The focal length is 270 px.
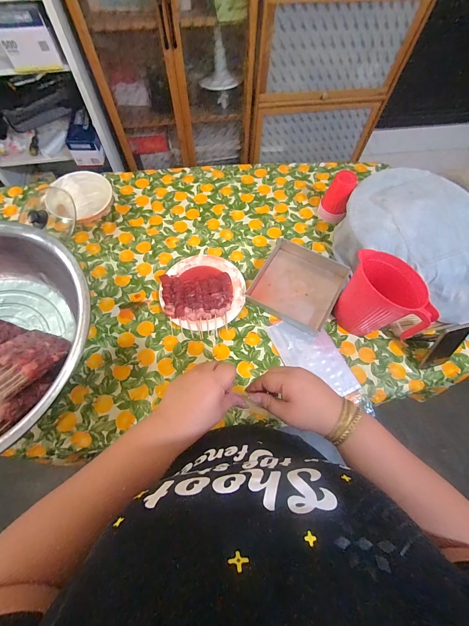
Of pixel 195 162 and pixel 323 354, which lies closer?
pixel 323 354

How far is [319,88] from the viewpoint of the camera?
1085 millimetres

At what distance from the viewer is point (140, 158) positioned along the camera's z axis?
1260 millimetres

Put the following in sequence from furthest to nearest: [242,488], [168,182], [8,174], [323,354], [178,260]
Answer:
[8,174] > [168,182] > [178,260] > [323,354] > [242,488]

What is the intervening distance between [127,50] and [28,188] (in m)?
0.592

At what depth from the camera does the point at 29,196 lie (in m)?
0.904

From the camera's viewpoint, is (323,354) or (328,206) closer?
(323,354)

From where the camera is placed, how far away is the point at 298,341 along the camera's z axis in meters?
0.756

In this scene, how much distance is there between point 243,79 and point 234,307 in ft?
2.999

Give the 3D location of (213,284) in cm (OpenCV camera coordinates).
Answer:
(-6.2, -8.6, 80.8)

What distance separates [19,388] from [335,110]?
1516mm

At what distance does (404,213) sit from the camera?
0.724 metres

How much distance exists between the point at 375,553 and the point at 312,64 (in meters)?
1.387

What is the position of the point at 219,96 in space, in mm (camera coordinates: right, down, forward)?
(-62, -885, 1092)

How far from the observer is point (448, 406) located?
140.6 cm

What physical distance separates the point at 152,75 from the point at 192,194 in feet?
1.716

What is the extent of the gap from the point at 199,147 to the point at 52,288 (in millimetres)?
924

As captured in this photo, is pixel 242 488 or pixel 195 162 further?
pixel 195 162

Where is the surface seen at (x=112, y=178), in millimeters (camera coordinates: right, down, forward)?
(-442, -488, 968)

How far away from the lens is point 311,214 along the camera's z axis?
0.940 metres

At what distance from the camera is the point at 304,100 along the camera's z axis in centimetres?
111.5

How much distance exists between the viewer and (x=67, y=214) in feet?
2.712

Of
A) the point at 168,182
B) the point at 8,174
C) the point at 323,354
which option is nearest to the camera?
the point at 323,354
